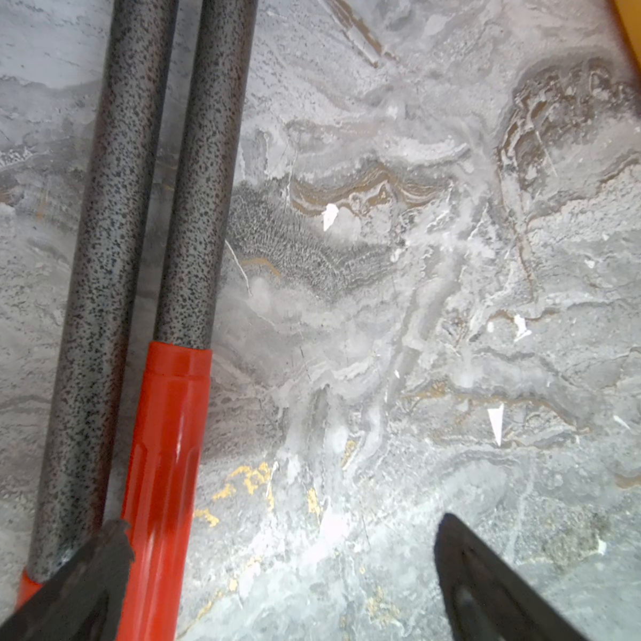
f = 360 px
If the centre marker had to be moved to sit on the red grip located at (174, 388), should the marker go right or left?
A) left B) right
A)
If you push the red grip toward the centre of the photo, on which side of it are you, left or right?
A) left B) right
A)
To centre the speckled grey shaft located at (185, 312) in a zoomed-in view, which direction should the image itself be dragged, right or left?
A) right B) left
A)
